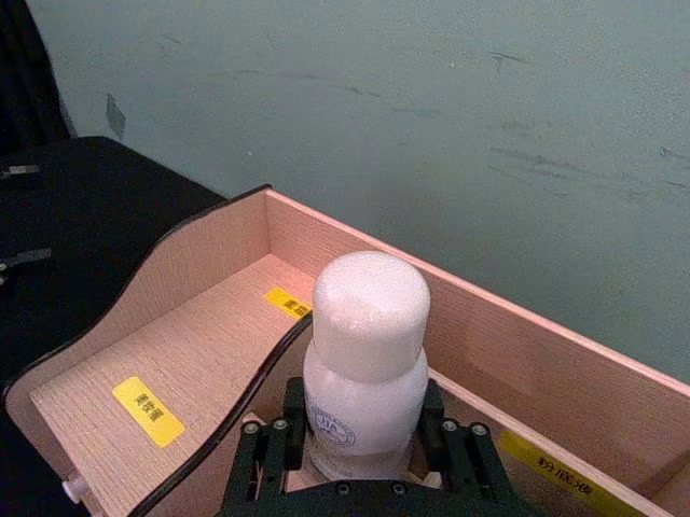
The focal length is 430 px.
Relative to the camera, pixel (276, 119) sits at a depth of 43.8 cm.
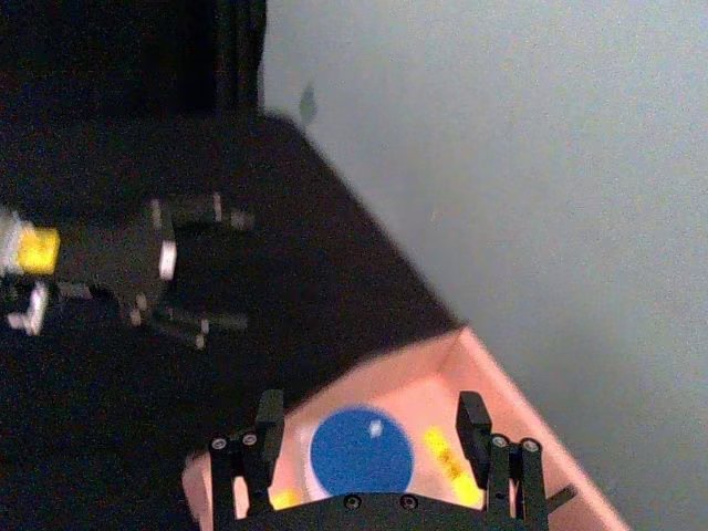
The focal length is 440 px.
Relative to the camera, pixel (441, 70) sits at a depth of 42.0 cm.
